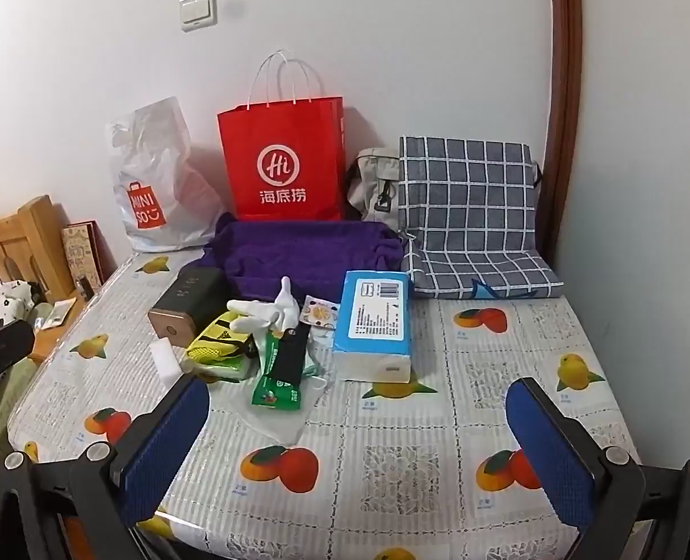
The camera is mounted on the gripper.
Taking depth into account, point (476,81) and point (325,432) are 28 inches apart.
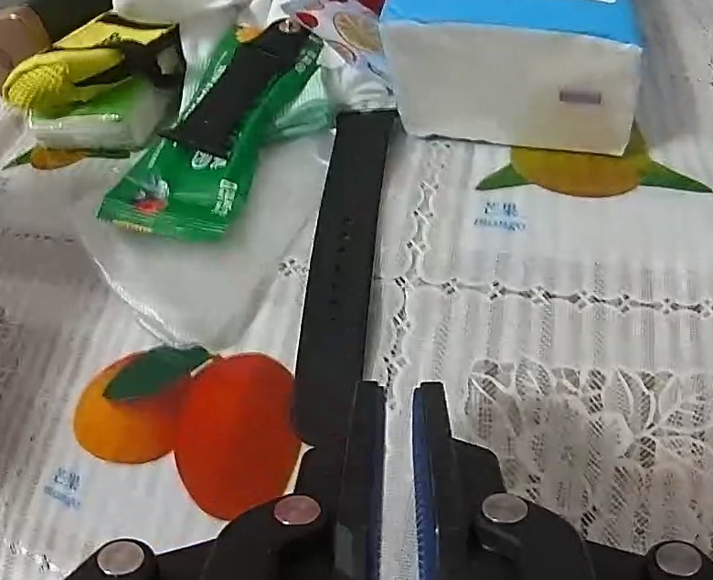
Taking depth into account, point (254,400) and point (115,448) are 2 inches apart.
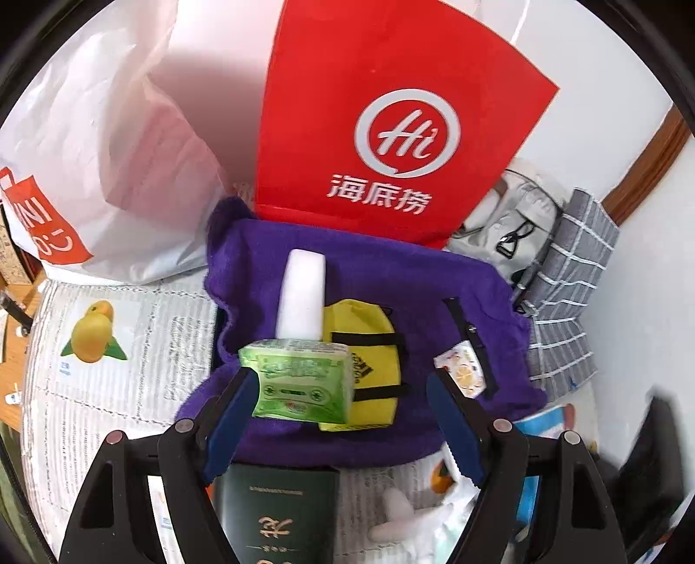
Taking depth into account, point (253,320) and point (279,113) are 7 inches apart.
